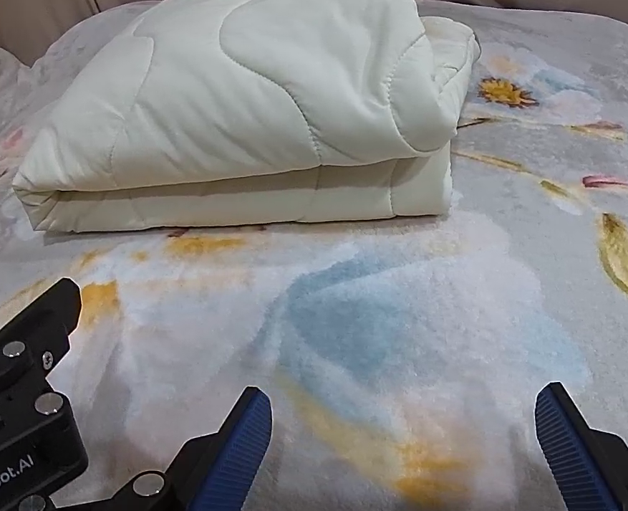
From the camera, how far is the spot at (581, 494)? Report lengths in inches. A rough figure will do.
3 inches.
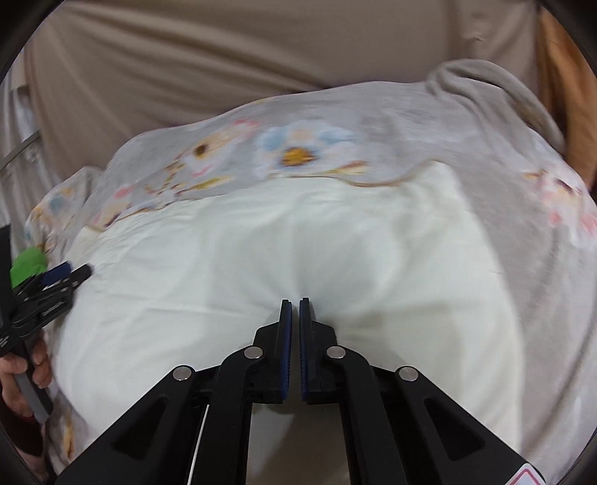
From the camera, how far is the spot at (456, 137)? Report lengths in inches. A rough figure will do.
11 inches.
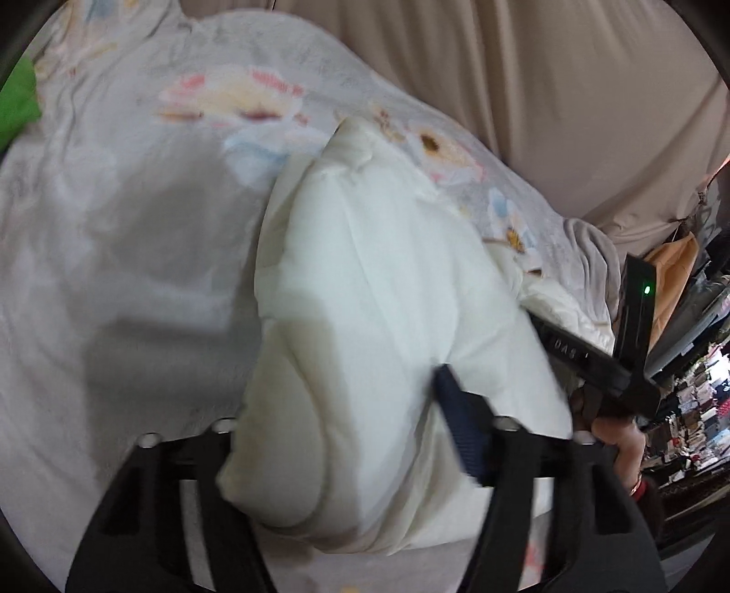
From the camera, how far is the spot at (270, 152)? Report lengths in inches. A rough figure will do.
9 inches.
